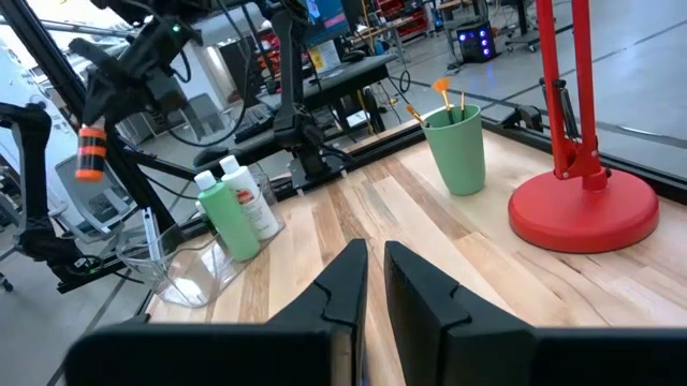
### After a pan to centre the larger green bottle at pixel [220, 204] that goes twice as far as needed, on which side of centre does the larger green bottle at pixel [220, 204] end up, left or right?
right

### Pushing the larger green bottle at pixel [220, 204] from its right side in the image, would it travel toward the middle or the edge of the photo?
the edge

